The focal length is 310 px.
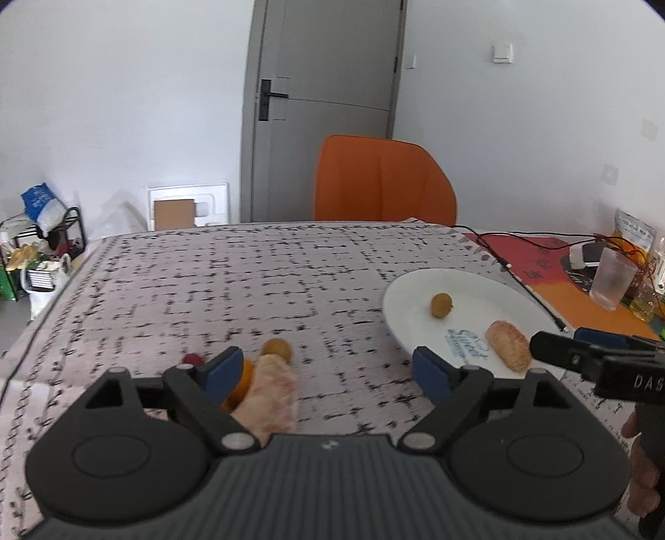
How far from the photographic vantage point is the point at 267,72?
1343 millimetres

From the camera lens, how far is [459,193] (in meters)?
1.25

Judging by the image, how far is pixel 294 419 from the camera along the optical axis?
19.0 cm

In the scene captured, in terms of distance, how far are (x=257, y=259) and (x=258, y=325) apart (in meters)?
0.14

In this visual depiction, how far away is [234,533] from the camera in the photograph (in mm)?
34

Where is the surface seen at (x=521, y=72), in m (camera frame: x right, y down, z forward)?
(0.698, -0.746, 0.773)

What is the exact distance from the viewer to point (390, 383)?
0.25 m

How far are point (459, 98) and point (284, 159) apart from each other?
0.97 metres

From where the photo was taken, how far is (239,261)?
0.41 meters

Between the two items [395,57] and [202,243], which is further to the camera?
[395,57]

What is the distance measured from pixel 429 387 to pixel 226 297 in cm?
26.3

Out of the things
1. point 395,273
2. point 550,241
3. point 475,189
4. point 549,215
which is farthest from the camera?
point 475,189

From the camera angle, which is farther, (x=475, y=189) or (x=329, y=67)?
(x=329, y=67)

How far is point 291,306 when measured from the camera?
32.6 centimetres

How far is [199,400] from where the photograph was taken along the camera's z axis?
0.243 feet

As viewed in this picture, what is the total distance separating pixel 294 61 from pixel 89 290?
1576mm

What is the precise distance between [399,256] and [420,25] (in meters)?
1.61

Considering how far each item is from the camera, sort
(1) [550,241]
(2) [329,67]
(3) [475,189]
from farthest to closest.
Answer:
1. (2) [329,67]
2. (3) [475,189]
3. (1) [550,241]

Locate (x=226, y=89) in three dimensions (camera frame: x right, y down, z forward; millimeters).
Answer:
(-541, -980, 1334)

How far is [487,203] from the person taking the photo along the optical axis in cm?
109.9

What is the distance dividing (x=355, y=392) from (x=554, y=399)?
0.598 ft

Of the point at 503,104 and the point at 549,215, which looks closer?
the point at 549,215

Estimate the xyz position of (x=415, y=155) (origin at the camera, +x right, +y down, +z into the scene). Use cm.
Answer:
(26.4, -38.0, 88.3)
